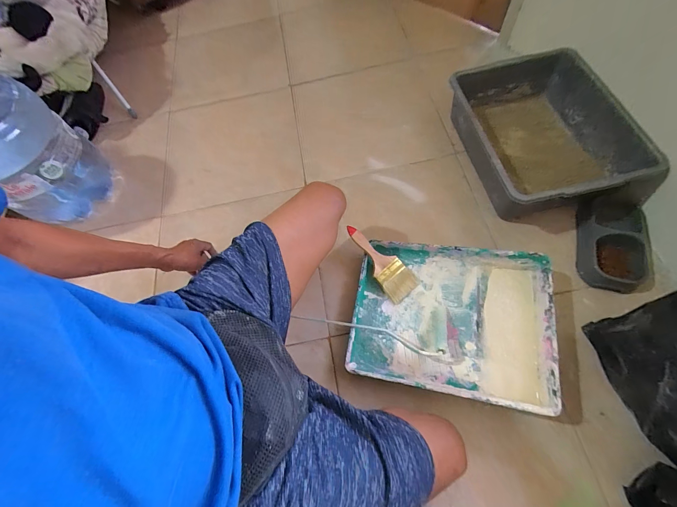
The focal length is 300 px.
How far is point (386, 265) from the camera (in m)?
0.63
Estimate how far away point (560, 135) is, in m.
0.62
